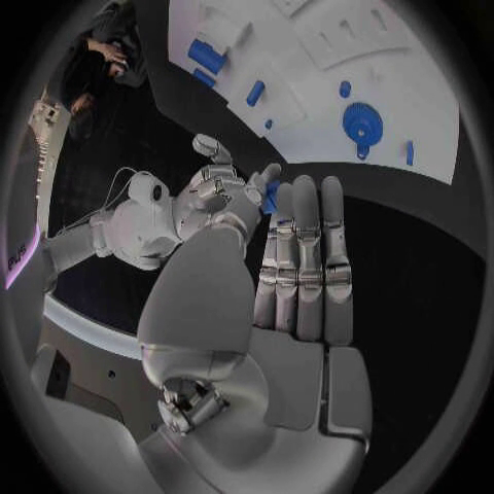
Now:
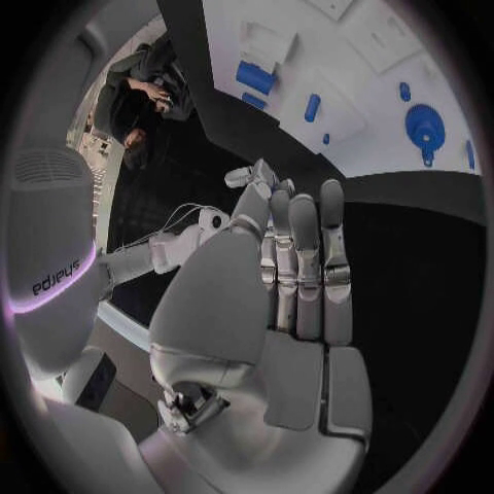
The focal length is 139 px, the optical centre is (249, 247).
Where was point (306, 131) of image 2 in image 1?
[250, 114]
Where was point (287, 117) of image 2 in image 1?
[235, 99]
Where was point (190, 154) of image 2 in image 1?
[139, 125]
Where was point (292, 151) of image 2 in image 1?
[238, 132]
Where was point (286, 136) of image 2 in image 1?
[233, 117]
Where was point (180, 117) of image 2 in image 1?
[133, 83]
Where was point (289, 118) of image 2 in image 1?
[236, 100]
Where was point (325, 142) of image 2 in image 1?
[267, 127]
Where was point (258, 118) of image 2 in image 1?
[208, 96]
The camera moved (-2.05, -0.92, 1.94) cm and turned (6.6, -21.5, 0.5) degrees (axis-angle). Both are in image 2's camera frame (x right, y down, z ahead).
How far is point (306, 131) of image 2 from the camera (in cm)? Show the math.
Match in image 1: (250, 114)
Lens distortion: too large to triangulate
Depth by eye ≈ 23.3 cm
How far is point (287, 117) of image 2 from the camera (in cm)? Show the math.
Match in image 1: (235, 99)
Lens distortion: too large to triangulate
Depth by eye ≈ 23.3 cm
